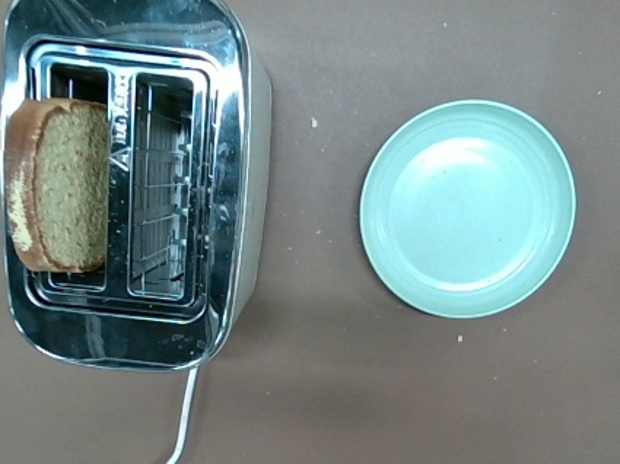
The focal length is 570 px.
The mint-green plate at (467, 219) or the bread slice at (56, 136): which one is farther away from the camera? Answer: mint-green plate
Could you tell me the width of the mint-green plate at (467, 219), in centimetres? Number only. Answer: 19.7
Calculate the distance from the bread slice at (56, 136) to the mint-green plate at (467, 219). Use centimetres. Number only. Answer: 36.2
